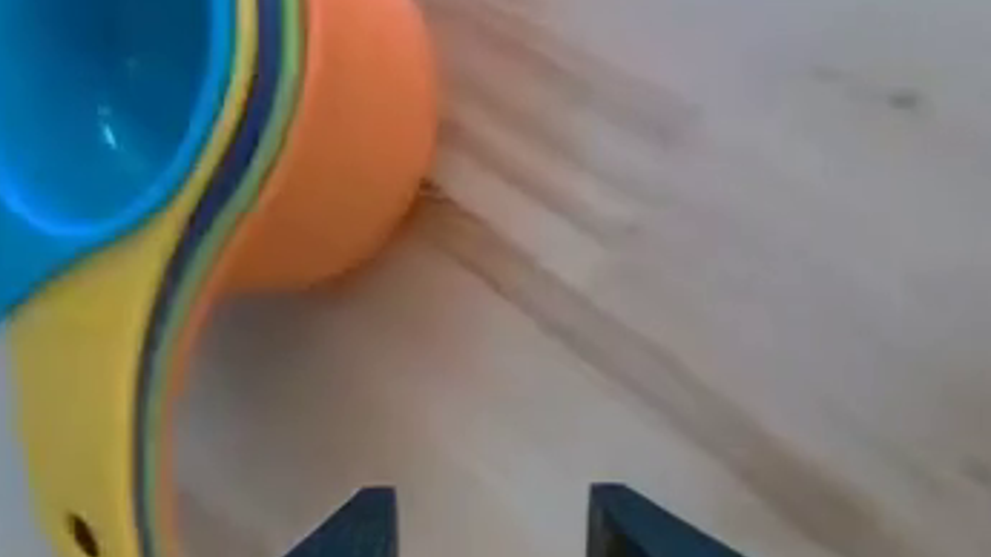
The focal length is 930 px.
Relative to the TCP, is the light blue cup at (93,78) off to the right? Reply YES or NO.
Answer: NO
Would the gripper still be short of the light blue cup at (93,78) after advancing 60 millimeters in the direction it points? Reply YES or NO.
Answer: YES
State the up/down offset of the light blue cup at (93,78) from the gripper's pointing line in the gripper's frame. A rough figure will do. Use a full sentence.
Answer: In end-effector coordinates, the vertical delta from the gripper's pointing axis to the light blue cup at (93,78) is 44 millimeters up.
